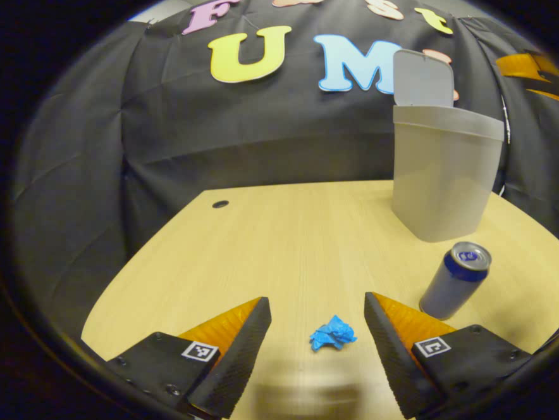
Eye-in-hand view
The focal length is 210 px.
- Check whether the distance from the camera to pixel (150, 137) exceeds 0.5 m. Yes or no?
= yes
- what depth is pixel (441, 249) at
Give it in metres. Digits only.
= 0.310
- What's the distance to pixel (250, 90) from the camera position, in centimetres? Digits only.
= 64.1
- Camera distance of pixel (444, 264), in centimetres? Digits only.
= 17.3
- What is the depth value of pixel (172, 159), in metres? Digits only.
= 0.792
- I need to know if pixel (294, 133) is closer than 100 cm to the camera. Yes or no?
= yes
